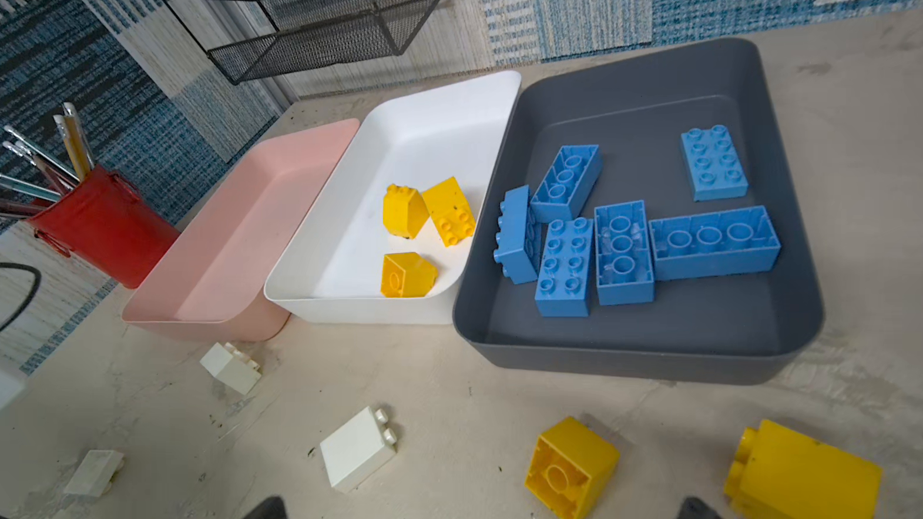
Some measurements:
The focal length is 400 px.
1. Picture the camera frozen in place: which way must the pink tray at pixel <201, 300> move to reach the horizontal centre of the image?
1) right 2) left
1
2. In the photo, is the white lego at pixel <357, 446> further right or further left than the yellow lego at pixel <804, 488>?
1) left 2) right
1
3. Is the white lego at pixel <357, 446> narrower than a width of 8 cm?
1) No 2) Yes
2
